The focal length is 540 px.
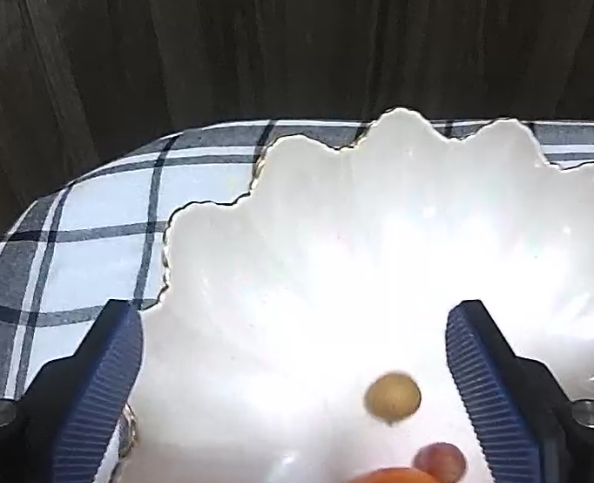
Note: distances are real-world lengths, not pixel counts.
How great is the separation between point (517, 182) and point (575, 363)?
102 millimetres

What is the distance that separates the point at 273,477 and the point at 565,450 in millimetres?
171

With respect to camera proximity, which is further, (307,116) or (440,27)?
(307,116)

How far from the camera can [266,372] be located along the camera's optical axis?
9.73 inches

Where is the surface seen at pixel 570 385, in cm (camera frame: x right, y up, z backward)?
(13.9, -7.8, -24.3)

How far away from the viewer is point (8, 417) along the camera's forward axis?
76 mm

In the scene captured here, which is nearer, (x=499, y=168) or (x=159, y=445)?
(x=159, y=445)

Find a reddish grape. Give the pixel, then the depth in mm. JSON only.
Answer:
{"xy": [442, 462], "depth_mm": 203}

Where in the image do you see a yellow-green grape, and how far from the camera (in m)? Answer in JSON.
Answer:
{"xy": [392, 397], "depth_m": 0.238}

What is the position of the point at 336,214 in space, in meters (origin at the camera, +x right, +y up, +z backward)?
(0.020, 0.014, -0.266)

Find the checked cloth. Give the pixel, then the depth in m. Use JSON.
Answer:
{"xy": [74, 240], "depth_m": 0.296}

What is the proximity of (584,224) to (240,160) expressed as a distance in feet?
0.692

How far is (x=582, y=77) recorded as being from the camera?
508 millimetres

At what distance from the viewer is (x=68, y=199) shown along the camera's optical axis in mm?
317

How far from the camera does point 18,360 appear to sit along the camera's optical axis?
0.249m

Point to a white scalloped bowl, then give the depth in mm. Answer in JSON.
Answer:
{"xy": [344, 266], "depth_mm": 272}

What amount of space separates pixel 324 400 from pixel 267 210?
94mm

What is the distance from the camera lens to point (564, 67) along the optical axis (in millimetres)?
515

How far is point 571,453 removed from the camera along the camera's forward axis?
0.071 metres

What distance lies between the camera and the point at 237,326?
24.3 centimetres
